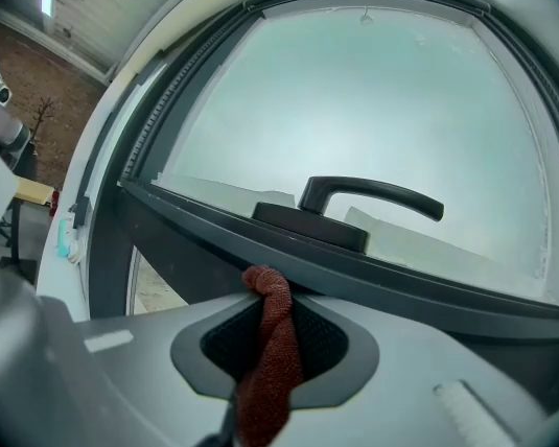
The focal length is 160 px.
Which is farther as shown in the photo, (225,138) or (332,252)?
(225,138)

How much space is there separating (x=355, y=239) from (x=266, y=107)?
0.260 m

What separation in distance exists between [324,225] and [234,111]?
0.958 feet

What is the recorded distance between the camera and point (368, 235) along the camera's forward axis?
12.5 centimetres

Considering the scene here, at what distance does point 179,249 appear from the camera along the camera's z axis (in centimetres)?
16.1

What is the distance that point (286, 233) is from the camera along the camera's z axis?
133 millimetres

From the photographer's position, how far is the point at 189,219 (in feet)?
0.467

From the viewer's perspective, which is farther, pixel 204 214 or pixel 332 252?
pixel 204 214

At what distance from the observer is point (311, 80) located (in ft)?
0.696

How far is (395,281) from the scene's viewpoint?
89mm

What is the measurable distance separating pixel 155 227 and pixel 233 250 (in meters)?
0.156

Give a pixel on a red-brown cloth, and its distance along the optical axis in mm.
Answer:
(268,355), 82 mm

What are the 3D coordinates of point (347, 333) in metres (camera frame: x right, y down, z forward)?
(0.027, 0.045, 0.055)

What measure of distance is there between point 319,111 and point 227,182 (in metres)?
0.178

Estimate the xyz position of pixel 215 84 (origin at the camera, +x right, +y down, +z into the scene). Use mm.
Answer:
(-175, -377, 323)

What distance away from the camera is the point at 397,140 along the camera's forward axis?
153mm

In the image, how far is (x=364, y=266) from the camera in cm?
10.0

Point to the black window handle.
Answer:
[367, 187]

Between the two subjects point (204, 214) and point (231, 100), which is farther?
point (231, 100)
